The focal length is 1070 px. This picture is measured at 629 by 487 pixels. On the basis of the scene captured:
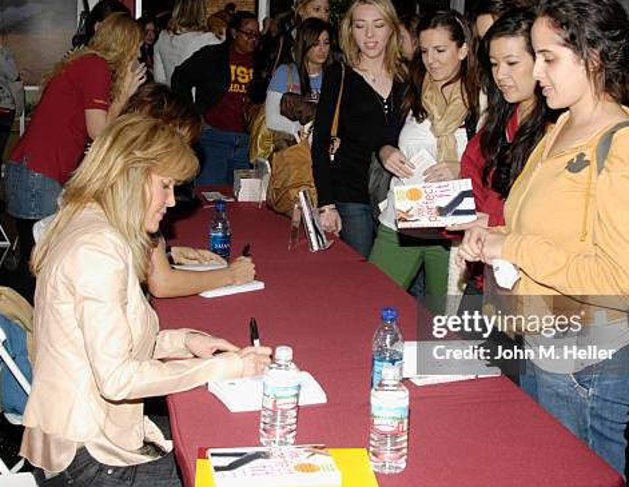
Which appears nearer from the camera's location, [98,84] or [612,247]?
[612,247]

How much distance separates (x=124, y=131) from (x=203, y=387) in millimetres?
608

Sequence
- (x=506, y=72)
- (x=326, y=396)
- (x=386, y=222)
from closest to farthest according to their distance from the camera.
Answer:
(x=326, y=396)
(x=506, y=72)
(x=386, y=222)

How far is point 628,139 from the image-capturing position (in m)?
2.19

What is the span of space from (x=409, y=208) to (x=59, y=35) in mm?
8961

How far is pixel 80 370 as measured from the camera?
2.32 meters

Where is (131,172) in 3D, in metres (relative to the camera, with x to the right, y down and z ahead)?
(-0.42, -0.16, 2.44)

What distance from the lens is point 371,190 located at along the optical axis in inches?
172

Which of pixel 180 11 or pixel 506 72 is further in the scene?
pixel 180 11

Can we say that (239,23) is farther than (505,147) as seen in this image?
Yes

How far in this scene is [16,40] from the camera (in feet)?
37.4

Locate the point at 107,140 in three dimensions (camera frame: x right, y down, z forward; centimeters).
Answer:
(-47, -23, 244)

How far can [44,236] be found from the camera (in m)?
2.46

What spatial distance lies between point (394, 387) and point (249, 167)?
454 cm

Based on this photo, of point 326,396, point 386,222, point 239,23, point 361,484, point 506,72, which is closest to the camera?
point 361,484

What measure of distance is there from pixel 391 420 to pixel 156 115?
1.71m

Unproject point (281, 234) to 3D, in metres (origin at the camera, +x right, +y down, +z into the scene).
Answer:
(-0.14, -0.04, 4.33)

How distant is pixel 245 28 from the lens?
21.8ft

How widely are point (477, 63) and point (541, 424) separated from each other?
198 cm

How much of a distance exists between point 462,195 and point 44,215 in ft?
7.95

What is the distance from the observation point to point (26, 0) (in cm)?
1122

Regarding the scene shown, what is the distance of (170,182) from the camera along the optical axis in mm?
2518

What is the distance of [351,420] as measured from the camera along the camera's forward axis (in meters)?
2.19
